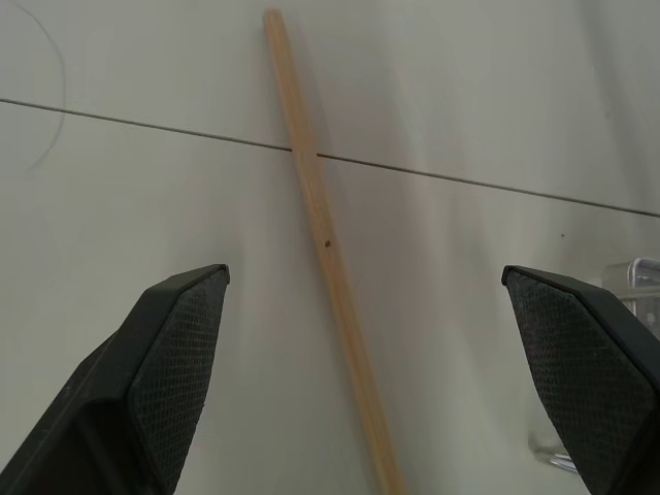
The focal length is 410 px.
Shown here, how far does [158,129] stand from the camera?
0.140 m

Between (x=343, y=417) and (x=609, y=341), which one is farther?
(x=343, y=417)

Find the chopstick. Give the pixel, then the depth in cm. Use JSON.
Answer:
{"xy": [328, 259], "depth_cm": 13.9}

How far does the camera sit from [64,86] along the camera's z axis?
0.447 ft

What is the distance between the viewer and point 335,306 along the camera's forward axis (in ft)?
0.454

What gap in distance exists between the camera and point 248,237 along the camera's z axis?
0.139 metres

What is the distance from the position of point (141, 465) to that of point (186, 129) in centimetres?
11.2

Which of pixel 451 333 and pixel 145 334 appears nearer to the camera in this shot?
pixel 145 334

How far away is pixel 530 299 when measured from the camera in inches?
3.63

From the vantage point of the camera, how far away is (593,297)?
7.4 centimetres

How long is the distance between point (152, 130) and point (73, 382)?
102mm

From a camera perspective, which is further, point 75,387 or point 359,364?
point 359,364

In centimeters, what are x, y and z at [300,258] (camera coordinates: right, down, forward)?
(-1.1, 0.4, 14.2)

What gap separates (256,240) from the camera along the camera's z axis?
13.9 centimetres

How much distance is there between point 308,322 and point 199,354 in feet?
0.197

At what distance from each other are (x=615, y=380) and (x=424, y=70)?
14.7cm

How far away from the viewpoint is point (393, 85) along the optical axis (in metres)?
0.168

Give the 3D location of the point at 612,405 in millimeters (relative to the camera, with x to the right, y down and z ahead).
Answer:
(44, 25, 63)
